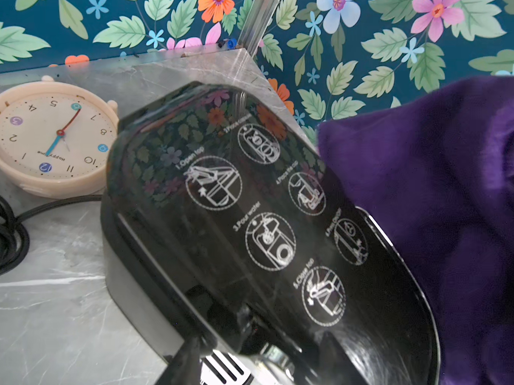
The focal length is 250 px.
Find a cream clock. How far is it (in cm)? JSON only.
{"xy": [47, 124], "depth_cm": 28.0}
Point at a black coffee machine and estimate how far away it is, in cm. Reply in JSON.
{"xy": [246, 242], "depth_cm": 10.4}
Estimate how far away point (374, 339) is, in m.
0.108
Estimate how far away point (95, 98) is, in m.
0.306
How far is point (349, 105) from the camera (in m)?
0.500
